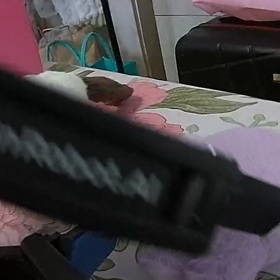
the purple toy at column 271, row 169 or the spot at column 219, row 97 farther away: the spot at column 219, row 97
depth to the spot at column 140, row 6: 48.6 inches
the spot at column 258, row 148 range from camera: 5.7 inches
